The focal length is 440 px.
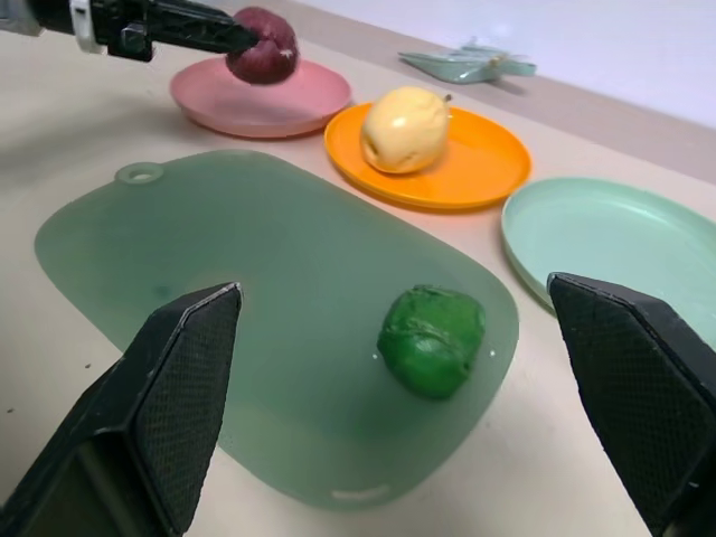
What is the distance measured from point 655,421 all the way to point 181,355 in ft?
0.242

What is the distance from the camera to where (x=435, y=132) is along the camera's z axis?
0.373 m

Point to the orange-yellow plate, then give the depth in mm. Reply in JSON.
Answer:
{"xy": [477, 168], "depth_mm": 418}

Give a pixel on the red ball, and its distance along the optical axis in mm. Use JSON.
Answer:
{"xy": [264, 44], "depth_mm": 330}

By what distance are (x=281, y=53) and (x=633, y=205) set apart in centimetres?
32.3

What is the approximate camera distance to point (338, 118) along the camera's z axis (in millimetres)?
445

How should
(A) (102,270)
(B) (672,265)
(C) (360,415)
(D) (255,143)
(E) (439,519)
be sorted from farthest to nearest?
(D) (255,143)
(B) (672,265)
(A) (102,270)
(C) (360,415)
(E) (439,519)

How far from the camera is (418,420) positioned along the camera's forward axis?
22.5 centimetres

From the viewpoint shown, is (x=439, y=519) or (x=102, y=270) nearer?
(x=439, y=519)

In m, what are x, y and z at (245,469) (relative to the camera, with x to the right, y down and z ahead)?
(-0.049, 0.091, 0.198)

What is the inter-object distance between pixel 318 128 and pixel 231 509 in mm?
356

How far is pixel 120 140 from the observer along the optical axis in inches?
15.87

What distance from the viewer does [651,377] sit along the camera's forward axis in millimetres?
67

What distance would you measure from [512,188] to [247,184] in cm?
22.9

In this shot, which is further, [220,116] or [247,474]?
[220,116]

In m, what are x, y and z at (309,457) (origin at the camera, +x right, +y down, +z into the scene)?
(-0.021, 0.089, 0.205)

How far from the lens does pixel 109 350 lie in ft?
0.779

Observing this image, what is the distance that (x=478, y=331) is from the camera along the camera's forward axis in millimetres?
220

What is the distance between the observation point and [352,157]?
0.413m

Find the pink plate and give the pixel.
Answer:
[241, 101]
